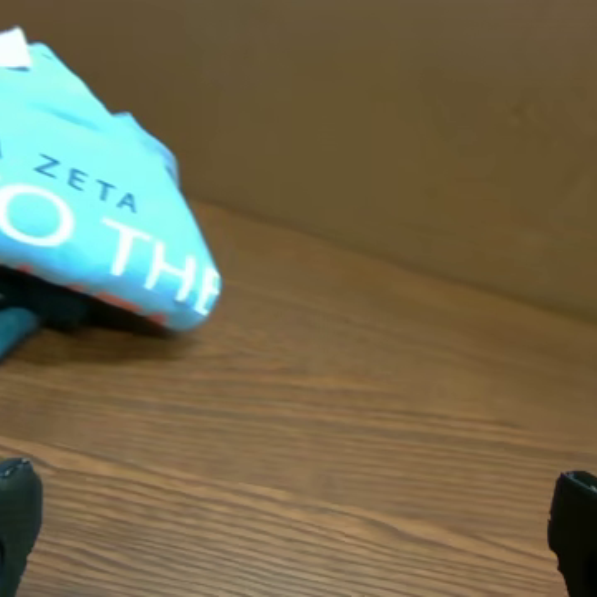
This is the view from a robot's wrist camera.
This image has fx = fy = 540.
Question: Along the gripper's forward direction, how far do the fingertips have left to the white tag?
[a] 29.3cm
[b] 55.1cm
Answer: a

Question: How far does the white tag sit to either side of the jaws?
[a] left 18.4cm
[b] right 18.4cm
Answer: a

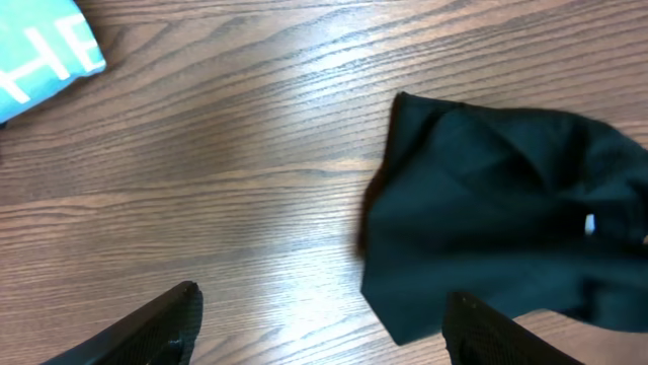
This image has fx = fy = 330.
Question: Along the gripper's forward direction, how far do the fingertips have left to the light blue T-shirt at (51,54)?
[a] 26.5cm
[b] 6.1cm
[c] 12.7cm
Answer: c

Question: How far does the light blue T-shirt sit to either side of the jaws?
[a] left 15.5cm
[b] right 15.5cm
Answer: a

